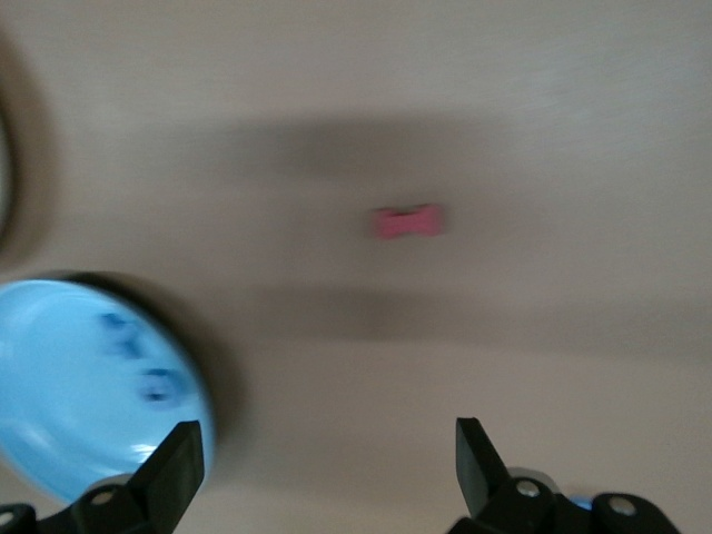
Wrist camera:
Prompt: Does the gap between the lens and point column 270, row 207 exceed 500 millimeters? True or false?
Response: false

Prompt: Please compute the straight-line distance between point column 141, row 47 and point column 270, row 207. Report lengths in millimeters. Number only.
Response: 114

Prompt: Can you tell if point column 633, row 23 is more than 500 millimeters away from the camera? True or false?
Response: false

